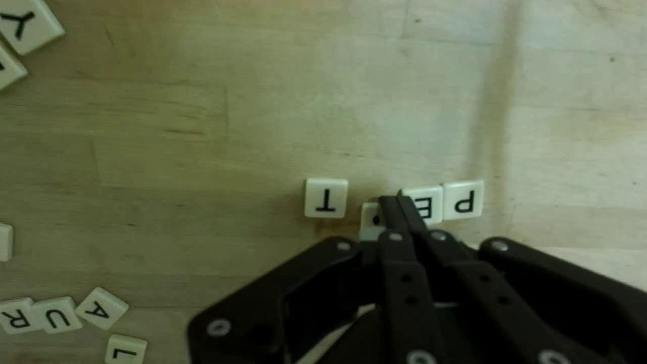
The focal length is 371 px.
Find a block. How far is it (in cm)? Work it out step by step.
Position in the image: (102, 308)
Opposite edges: (85, 298), (118, 319)
Size in the image = sqrt((118 - 85)^2 + (319 - 298)^2) = 39 px
Actual size ≈ 1.9 cm
Distance = focal length * actual size / size in the image = 371 * 1.9 / 39 = 18.1 cm
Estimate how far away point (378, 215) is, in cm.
16.7
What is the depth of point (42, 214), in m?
0.168
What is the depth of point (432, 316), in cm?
8.2
